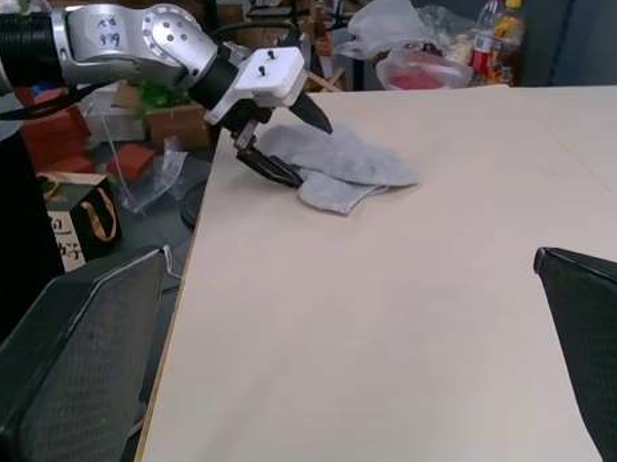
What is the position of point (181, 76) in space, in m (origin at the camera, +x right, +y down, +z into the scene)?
(-0.104, -0.127, 0.425)

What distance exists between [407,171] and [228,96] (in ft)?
0.61

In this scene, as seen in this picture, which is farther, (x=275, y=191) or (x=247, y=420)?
(x=275, y=191)

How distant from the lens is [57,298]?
71 millimetres

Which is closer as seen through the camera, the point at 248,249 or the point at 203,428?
the point at 203,428

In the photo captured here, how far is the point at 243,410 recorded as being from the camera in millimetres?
297

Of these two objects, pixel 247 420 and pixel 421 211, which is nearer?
pixel 247 420

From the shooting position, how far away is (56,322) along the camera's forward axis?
0.218 feet

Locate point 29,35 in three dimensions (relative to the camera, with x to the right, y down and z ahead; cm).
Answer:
(-20.3, -14.3, 37.6)

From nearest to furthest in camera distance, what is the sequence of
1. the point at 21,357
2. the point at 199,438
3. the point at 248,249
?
the point at 21,357
the point at 199,438
the point at 248,249

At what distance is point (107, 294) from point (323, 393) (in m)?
0.24

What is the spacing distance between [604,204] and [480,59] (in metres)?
0.78

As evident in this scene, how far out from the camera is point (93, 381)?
0.234 ft

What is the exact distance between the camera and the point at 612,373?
7.8 cm

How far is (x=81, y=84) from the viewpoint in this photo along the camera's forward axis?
1.336ft

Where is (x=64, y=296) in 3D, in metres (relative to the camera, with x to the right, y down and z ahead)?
(-0.033, 0.009, 0.071)

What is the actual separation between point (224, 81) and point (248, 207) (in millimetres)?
113

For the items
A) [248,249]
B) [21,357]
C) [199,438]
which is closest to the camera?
[21,357]

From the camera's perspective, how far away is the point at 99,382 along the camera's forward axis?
73mm

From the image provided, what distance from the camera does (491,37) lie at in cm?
111.1

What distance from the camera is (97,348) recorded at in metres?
0.07

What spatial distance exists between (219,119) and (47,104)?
0.14 m

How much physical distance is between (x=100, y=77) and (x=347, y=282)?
9.79 inches
